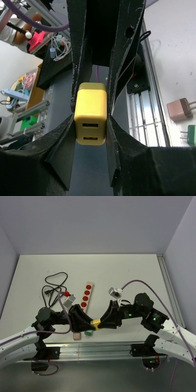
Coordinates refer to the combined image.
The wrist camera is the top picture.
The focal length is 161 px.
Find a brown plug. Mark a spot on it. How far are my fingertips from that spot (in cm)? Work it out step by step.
Where the fingertips would meet: pixel (90, 116), depth: about 14.9 cm
Brown plug: pixel (180, 110), depth: about 35.2 cm
Ahead = object depth - fingertip depth = 35.2 - 14.9 = 20.3 cm
Right of the fingertips: about 19.0 cm
Down from the fingertips: about 1.1 cm
Distance = sqrt(ahead^2 + right^2 + down^2) = sqrt(20.3^2 + 19.0^2 + 1.1^2) = 27.8 cm
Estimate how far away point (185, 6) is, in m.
0.518
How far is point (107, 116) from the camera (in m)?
0.130
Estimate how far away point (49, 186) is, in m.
0.071
